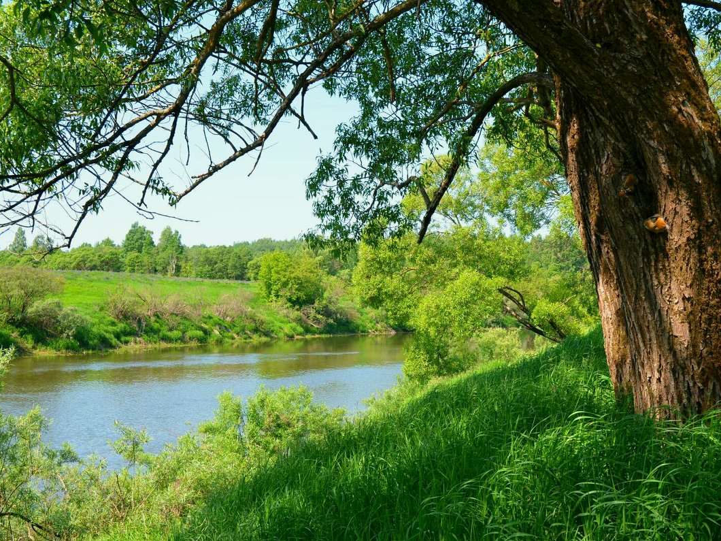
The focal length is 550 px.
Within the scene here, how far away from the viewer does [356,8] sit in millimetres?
4306

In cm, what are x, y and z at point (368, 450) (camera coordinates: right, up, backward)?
(5, -120, -370)

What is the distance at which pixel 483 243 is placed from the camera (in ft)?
53.9

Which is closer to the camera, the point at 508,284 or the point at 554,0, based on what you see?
the point at 554,0

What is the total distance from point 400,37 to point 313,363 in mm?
23496

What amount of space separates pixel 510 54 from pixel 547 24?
459 cm

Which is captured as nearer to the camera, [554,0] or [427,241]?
[554,0]

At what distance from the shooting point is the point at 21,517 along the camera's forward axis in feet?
25.4

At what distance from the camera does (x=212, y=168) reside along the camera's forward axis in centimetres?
415

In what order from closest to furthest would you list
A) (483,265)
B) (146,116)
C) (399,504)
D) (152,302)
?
(399,504)
(146,116)
(483,265)
(152,302)

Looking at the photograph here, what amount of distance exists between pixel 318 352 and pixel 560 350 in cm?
2931

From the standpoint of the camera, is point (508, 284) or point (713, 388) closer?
point (713, 388)

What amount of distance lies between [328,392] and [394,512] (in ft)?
58.8

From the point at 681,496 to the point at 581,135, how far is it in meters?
1.79

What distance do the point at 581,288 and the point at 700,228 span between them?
563 inches

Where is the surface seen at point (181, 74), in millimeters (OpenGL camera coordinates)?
(-1332, 1457, -4153)

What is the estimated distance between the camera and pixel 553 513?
214 centimetres

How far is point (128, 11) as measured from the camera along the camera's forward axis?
4.32 meters

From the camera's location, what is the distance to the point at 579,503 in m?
2.17

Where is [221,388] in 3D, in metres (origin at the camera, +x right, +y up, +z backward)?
(-5.34, -4.53, -21.44)

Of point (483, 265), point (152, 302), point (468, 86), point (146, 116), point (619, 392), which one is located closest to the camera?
point (619, 392)

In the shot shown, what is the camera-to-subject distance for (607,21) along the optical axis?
2646 mm

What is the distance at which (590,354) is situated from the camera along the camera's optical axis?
16.1 ft
